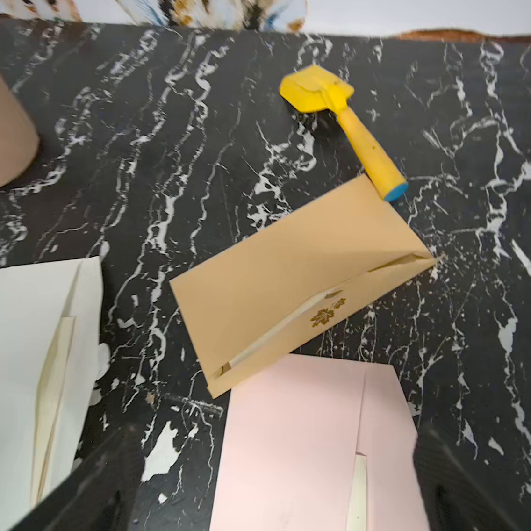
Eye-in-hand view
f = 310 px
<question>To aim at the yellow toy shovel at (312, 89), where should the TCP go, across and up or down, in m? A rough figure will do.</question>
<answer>0.03 metres right; 0.09 metres up</answer>
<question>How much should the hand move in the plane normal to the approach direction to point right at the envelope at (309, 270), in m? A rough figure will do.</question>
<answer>0.03 metres right; 0.05 metres down</answer>
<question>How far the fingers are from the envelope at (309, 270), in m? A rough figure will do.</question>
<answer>about 0.20 metres</answer>
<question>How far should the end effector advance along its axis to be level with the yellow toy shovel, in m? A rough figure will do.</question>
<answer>about 0.32 metres</answer>
